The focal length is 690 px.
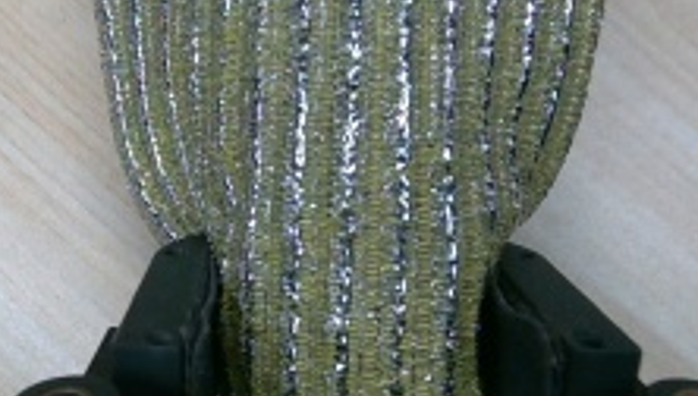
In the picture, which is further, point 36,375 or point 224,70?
point 36,375

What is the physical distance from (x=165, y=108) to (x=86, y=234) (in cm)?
5.0

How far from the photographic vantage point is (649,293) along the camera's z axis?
132 millimetres

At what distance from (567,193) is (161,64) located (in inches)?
3.19

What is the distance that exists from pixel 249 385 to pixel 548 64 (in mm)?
53

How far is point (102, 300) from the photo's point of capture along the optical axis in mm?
126

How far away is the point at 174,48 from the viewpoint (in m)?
0.088

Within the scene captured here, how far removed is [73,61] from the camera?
13.4 cm

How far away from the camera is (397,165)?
0.080 m

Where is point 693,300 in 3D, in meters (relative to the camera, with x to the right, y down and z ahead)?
(0.063, 0.019, 0.132)

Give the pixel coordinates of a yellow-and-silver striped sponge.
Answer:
(356, 92)

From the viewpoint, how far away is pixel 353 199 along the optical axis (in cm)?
8.0

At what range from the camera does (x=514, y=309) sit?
0.082 m

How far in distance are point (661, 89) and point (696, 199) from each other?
0.87 inches

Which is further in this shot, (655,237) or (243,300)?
(655,237)

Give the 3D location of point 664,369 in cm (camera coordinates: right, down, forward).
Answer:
(5.8, 3.2, 12.9)

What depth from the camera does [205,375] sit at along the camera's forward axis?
76mm
